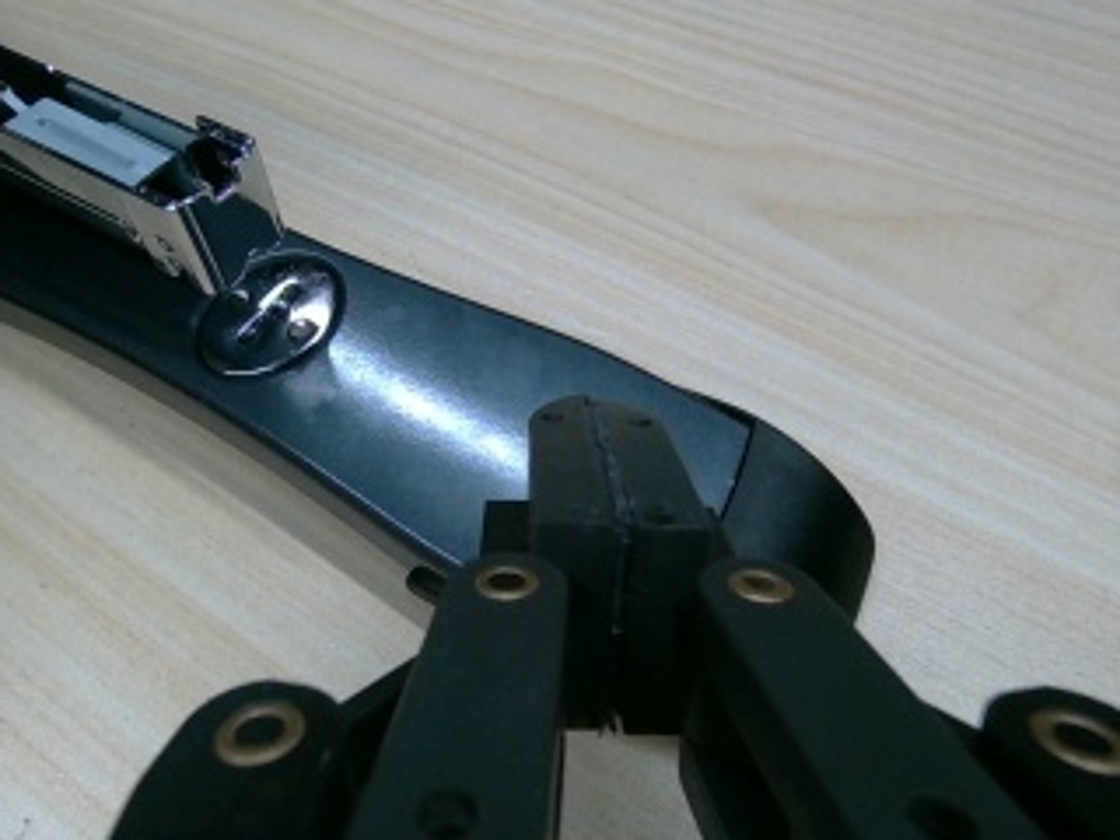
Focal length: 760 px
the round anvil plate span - 2.6 centimeters
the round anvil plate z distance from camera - 13.1 centimeters
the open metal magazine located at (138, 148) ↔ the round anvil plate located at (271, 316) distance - 3.3 centimeters
